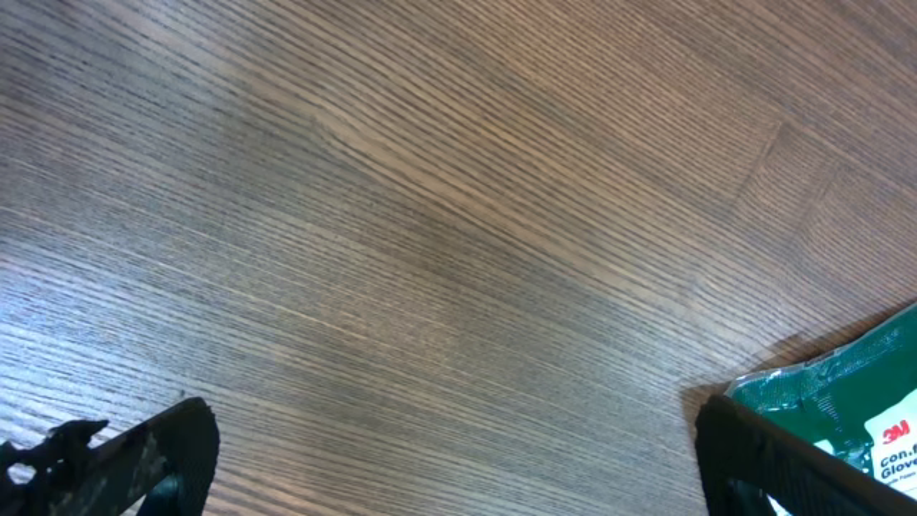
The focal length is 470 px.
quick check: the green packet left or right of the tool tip Right.
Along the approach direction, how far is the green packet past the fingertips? 0.095 metres.
